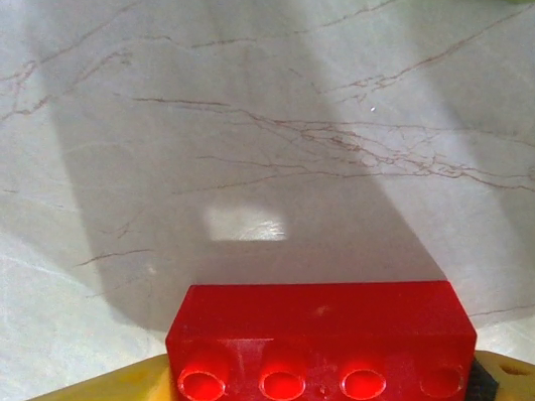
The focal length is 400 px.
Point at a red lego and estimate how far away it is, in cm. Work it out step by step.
Pixel: (357, 363)
Opposite edges: (172, 368), (470, 363)
Size in the image = sqrt((470 - 172)**2 + (368 - 363)**2) = 298 px
Actual size ~ 6.3 cm
Depth = focal length * actual size / size in the image = 400 * 6.3 / 298 = 8.5 cm
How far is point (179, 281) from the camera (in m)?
0.096
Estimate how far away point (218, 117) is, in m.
0.078
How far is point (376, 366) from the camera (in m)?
0.081
